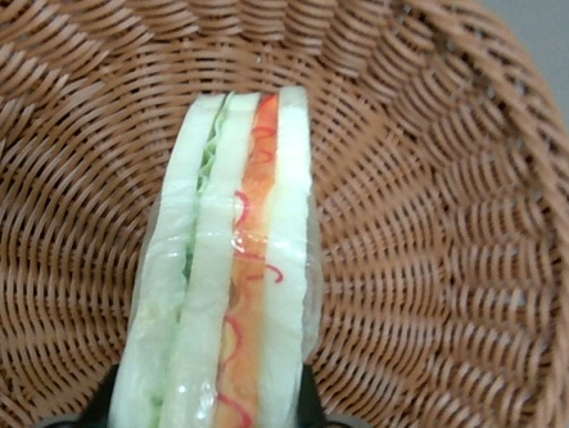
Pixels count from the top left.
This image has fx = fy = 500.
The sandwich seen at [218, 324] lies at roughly 13.6 cm from the camera.
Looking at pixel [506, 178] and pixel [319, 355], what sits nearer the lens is pixel [506, 178].
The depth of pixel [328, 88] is 21.8 cm.
